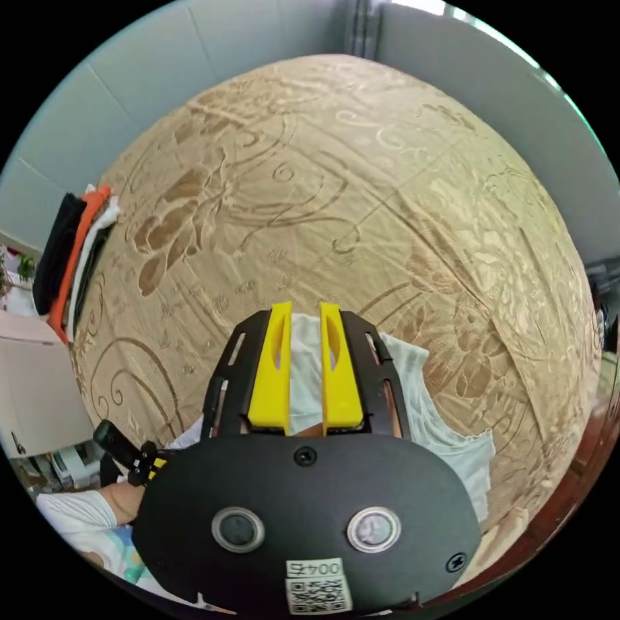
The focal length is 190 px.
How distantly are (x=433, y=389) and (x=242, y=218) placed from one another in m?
0.394

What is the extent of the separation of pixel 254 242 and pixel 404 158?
0.339 m

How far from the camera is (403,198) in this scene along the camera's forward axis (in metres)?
0.264

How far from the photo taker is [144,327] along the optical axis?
0.259m

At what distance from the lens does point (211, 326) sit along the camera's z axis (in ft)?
0.826

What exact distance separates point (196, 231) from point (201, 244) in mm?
30

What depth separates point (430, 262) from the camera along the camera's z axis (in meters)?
0.251

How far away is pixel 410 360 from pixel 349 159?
349 mm

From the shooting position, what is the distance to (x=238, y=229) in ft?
0.874

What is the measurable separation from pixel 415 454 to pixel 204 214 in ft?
1.247

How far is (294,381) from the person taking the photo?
0.768 ft

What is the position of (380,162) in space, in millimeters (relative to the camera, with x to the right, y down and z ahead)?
(132, -275, 274)

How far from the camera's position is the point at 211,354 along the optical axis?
247 mm

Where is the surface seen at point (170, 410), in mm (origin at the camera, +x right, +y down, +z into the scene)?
(-237, 169, 238)

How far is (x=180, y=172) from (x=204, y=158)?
0.206ft

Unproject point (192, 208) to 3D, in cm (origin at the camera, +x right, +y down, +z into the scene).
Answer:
(-21.5, -18.7, 27.6)

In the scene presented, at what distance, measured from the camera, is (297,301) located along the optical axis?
0.820 feet

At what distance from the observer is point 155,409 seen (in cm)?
23.8
